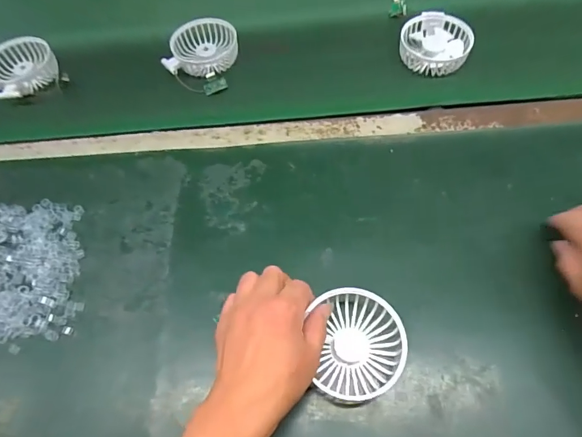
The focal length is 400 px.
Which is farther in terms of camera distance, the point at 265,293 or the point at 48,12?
the point at 48,12

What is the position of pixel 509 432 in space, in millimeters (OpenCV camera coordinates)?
(178, 175, 330)

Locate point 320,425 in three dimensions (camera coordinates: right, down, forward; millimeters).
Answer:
(24, 172, 336)

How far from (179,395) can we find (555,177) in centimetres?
44.3

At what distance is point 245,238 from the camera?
42.3 cm

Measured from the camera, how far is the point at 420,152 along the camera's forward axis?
46.1 cm

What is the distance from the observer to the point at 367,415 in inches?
13.40

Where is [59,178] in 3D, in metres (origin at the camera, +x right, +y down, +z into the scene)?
(-0.267, -0.047, 0.466)

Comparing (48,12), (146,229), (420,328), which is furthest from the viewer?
(48,12)

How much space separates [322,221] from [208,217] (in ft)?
0.399

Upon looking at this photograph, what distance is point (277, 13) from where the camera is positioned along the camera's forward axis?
3.077 feet

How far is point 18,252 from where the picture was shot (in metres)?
0.416

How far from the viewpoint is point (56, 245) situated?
0.420 m

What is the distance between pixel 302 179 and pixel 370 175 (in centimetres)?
7.6

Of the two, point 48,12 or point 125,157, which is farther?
point 48,12

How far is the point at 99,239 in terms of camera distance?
42.8 centimetres

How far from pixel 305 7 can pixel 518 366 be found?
885mm

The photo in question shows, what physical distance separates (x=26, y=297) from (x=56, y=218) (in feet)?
0.292

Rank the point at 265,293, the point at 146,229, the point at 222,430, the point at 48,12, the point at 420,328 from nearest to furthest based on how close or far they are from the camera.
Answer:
1. the point at 222,430
2. the point at 265,293
3. the point at 420,328
4. the point at 146,229
5. the point at 48,12

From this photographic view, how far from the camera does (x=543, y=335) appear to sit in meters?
0.367

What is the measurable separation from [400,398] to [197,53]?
1.577 ft

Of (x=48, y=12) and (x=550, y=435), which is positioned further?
(x=48, y=12)

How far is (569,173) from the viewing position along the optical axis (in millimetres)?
441
